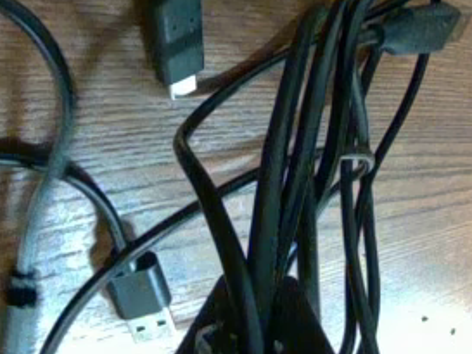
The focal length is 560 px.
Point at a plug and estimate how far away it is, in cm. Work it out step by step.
Pixel: (137, 287)
Endpoints: (116, 310), (169, 289)
Size in the image = sqrt((169 - 116)^2 + (310 - 289)^2) = 57 px
Physical size: about 1.5 cm
Distance = focal length * physical size / size in the image = 560 * 1.5 / 57 = 14.7 cm
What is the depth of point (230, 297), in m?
0.080
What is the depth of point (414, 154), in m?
0.240
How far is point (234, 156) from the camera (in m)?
0.167
